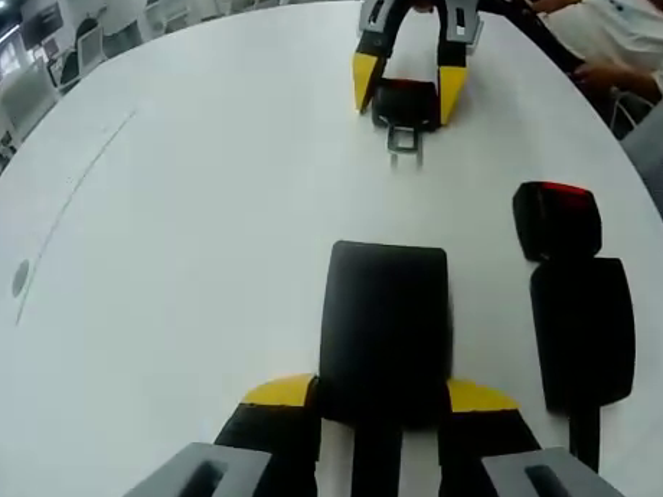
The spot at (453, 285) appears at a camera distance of 141mm.
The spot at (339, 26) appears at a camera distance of 387mm.
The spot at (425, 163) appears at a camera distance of 190mm.
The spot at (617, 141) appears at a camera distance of 192mm.
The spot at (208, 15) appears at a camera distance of 2896mm.
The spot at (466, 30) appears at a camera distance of 173mm.
